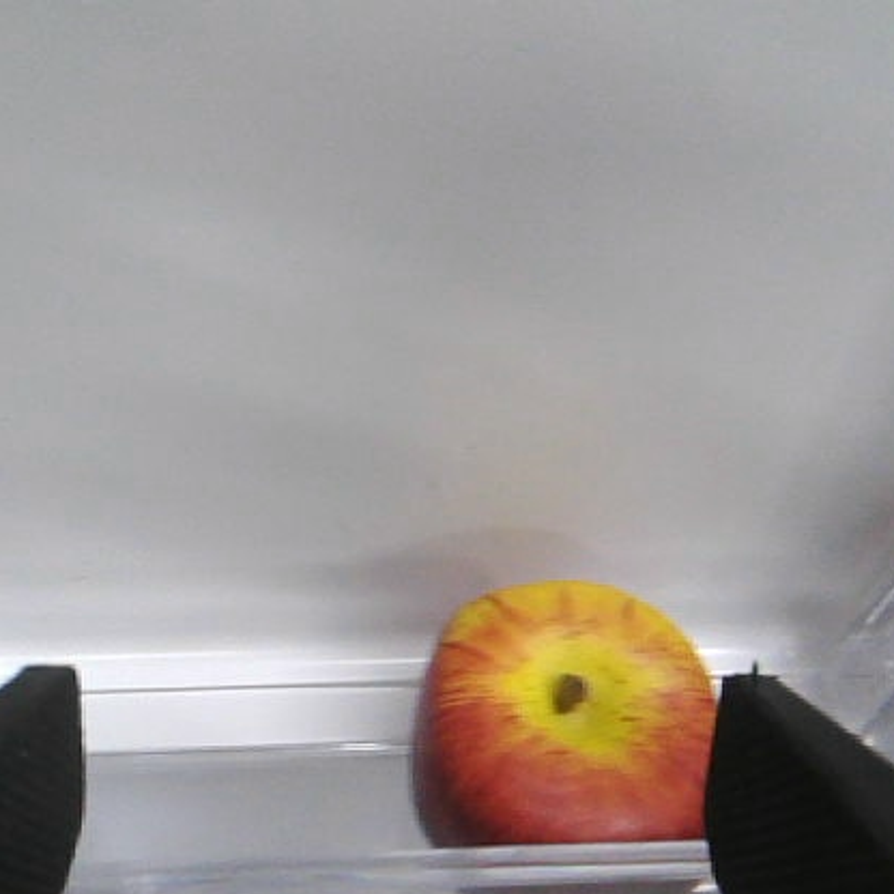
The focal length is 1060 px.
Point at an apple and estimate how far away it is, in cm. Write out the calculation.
Position in the image: (564, 721)
Endpoints: (565, 580), (572, 840)
Apparent size = sqrt((572 - 565)^2 + (840 - 580)^2) = 260 px
Actual size ≈ 5.8 cm
Distance from the camera = focal length * actual size / apparent size = 1060 * 5.8 / 260 = 23.6 cm
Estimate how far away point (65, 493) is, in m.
0.24
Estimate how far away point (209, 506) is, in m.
0.24
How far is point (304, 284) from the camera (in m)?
0.20
